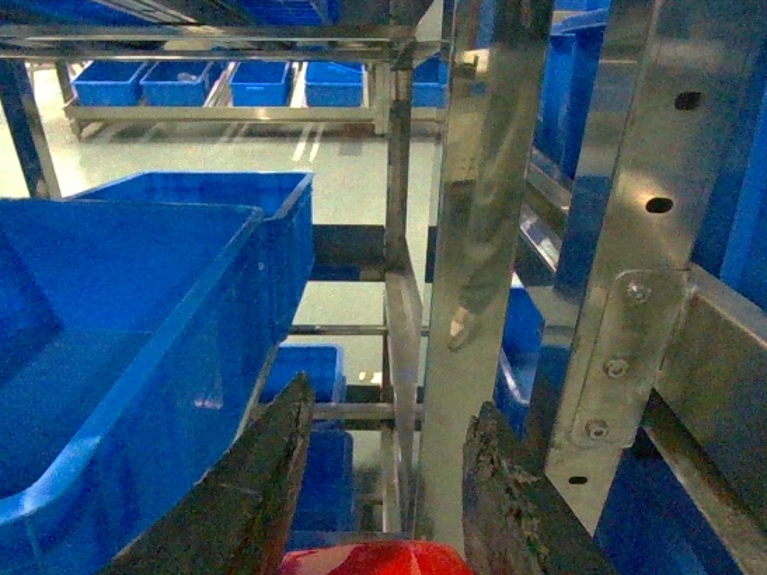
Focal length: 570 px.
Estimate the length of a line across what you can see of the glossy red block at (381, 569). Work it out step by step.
Actual size ≈ 2.2 cm
Endpoints: (279, 569), (471, 569)
Size in pixels = 471 - 279 = 192 px
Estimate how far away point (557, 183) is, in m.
0.538
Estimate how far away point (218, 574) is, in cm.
6.1
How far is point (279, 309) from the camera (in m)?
0.700
